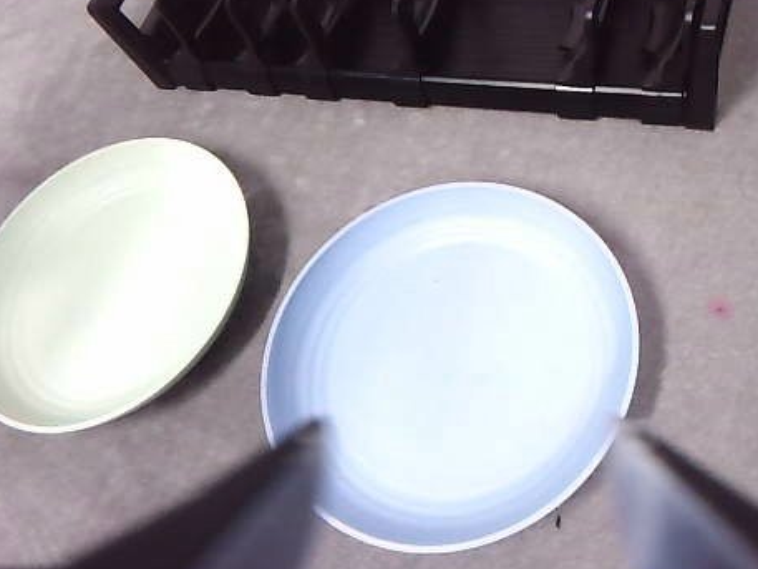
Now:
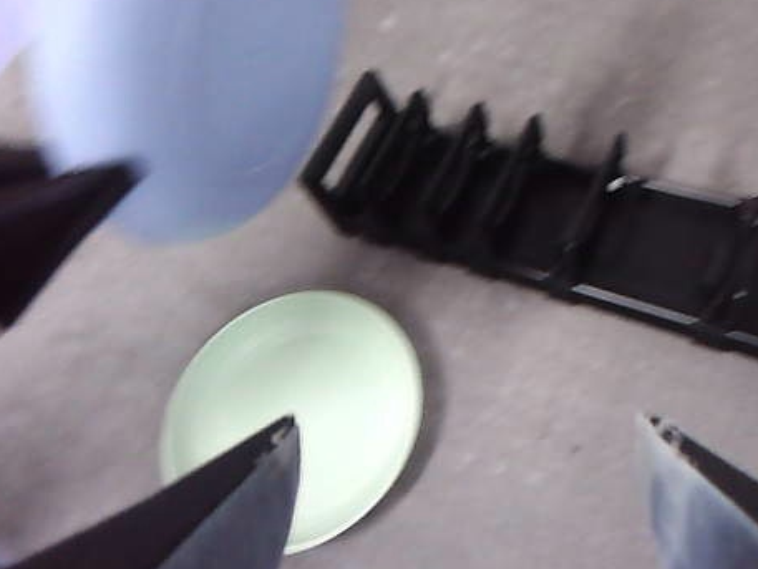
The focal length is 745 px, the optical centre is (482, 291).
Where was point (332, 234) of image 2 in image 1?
[149, 90]
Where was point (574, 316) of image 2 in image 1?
[427, 118]
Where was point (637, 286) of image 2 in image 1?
[492, 69]
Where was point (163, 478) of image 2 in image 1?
out of view
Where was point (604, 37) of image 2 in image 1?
out of view
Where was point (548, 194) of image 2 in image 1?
out of view
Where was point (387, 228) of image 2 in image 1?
[204, 62]
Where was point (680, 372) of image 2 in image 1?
[549, 149]
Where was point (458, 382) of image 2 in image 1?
[302, 212]
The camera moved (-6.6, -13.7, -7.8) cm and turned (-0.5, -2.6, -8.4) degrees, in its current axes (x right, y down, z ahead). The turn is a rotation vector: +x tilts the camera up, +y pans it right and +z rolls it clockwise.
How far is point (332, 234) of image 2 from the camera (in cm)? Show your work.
Match in image 1: (149, 90)
Lens distortion: small
With the camera's turn undone = (149, 90) rotated by (0.5, 2.6, 8.4) degrees = (220, 43)
Disparity in y = 43 − 234 = -191 px
Pixels from centre = 43 − 291 = -248 px
Depth = (focal length × move down − pixels from centre × move ahead) / disparity = (745 × (-13.7) − (-248) × (-7.8)) / (-191) = (-10206.5 − 1934.4) / (-191) = -12140.9 / (-191) = 63.6 cm
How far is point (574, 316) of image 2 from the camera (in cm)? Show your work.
Match in image 1: (427, 118)
Lens distortion: small
With the camera's turn undone = (427, 118) rotated by (0.5, 2.6, 8.4) degrees = (487, 108)
Disparity in y = 108 − 316 = -208 px
Pixels from centre = 108 − 291 = -183 px
Depth = (focal length × move down − pixels from centre × move ahead) / disparity = (745 × (-13.7) − (-183) × (-7.8)) / (-208) = (-10206.5 − 1427.4) / (-208) = -11633.9 / (-208) = 55.9 cm
